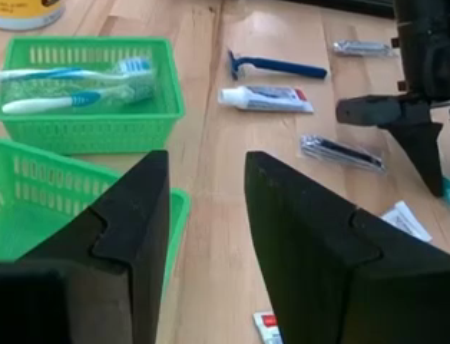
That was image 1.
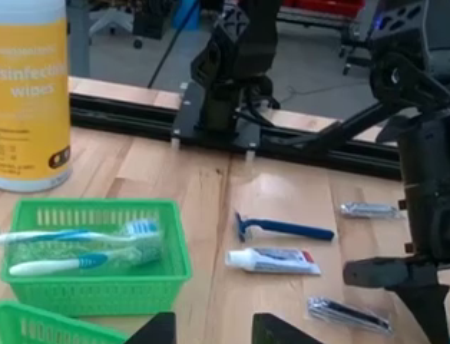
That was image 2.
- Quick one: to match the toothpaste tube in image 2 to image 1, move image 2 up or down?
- up
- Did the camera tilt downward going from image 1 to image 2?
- no
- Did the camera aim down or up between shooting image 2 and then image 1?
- down
